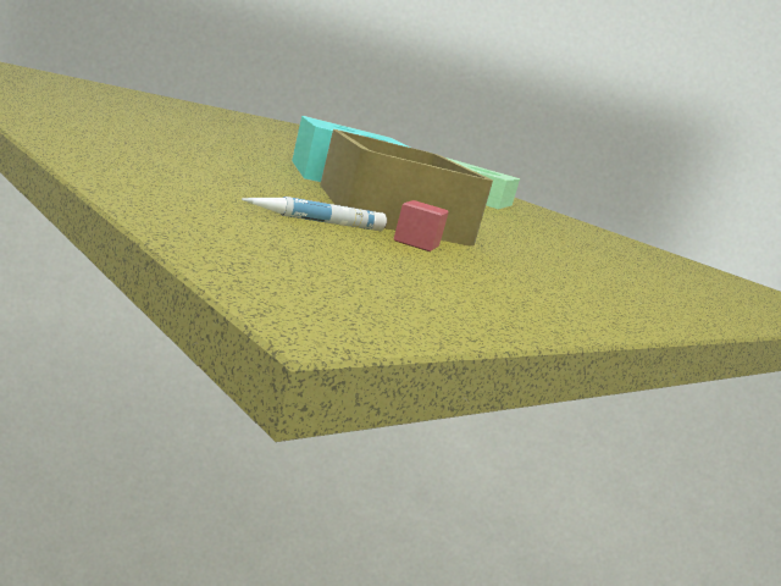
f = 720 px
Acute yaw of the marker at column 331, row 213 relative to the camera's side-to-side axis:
27°
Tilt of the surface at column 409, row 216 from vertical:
0°
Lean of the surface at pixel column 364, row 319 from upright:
90°
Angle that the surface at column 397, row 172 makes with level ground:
90°
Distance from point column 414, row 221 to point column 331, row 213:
2 inches
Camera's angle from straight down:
75°
